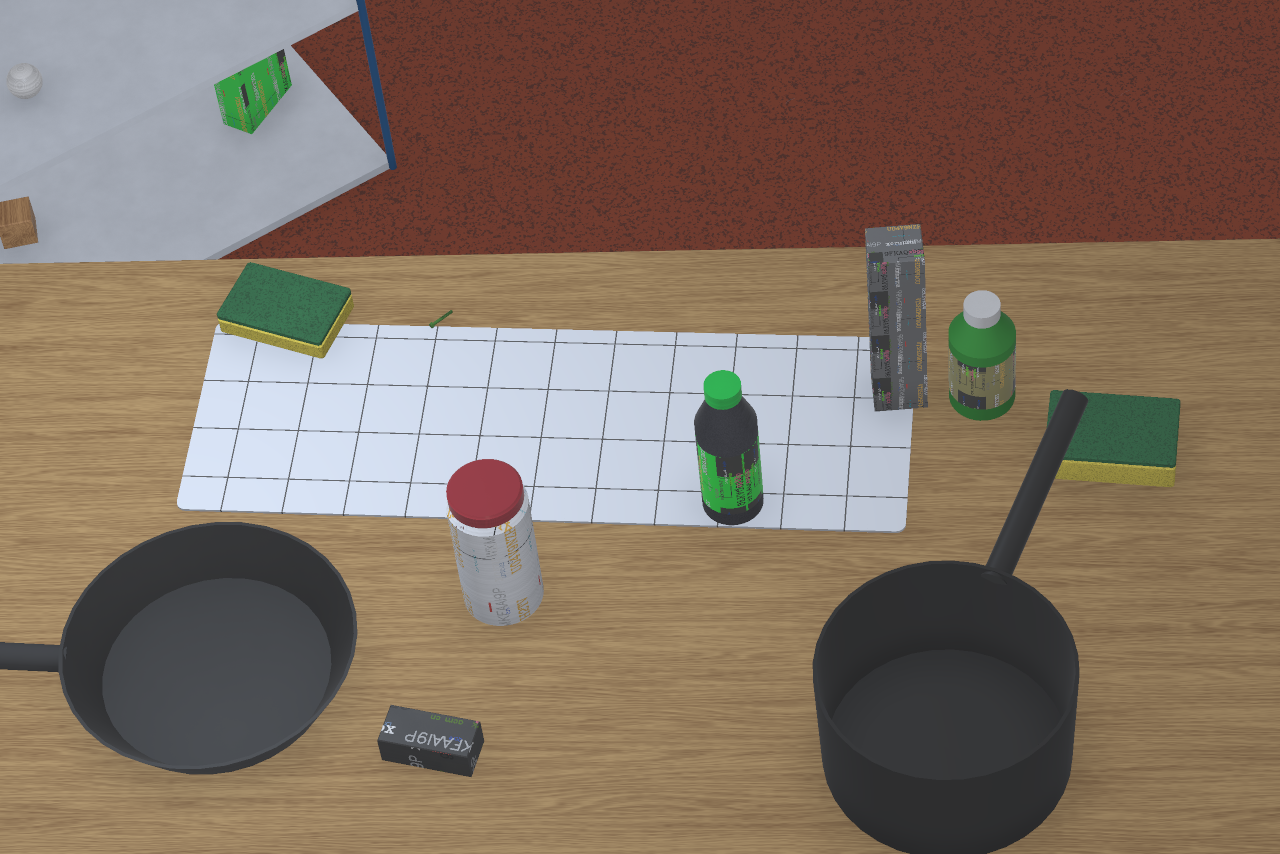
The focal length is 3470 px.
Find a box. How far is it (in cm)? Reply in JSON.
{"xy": [430, 740], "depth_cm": 270.2}
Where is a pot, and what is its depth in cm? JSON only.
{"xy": [953, 690], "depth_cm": 272.4}
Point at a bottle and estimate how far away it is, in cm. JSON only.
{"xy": [728, 451], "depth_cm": 276.8}
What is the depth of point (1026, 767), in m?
2.560
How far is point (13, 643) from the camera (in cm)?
276.7
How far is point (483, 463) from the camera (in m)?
2.721
